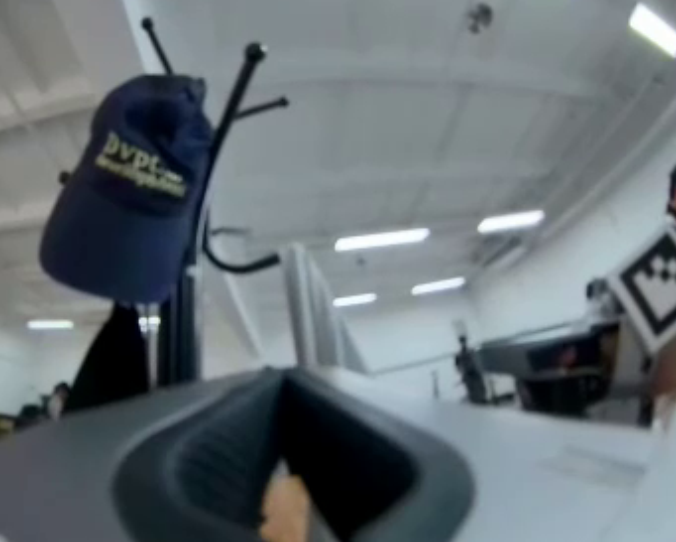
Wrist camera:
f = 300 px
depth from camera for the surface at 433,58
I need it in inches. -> The depth is 96.0 inches.
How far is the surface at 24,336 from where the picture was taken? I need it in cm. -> Roughly 420.1 centimeters from the viewpoint.
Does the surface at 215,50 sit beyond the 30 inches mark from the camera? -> Yes
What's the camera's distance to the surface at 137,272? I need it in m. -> Roughly 0.203 meters.
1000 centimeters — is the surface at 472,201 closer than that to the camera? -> Yes
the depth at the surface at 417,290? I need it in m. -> Its depth is about 6.496 meters.
